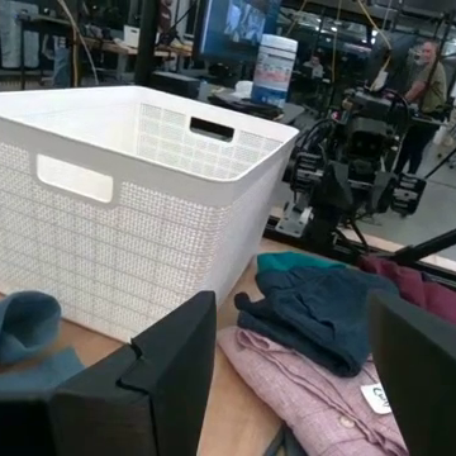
**Question:** What's the left-right, up-down, front-back correction to get the jaws on the navy fabric at (x=307, y=314) in millimetres? Answer in a sentence.
**Answer:** You'd move 51 millimeters to the right, 182 millimeters down and 294 millimeters forward.

**Question:** How far ahead along the tool axis is the cloth at (x=316, y=399) from the TCP in millimetres? Tell me briefly.
**Answer:** 208 millimeters more.

**Question:** From the wrist camera, does the cloth at (x=316, y=399) show up left or right of the gripper? Answer in a sentence.
**Answer:** Pretty sure it's right.

**Question:** Looking through the wrist camera, do I go up or down to face the cloth at (x=316, y=399) head-on? Tell me briefly.
**Answer:** Down, as the camera sees it.

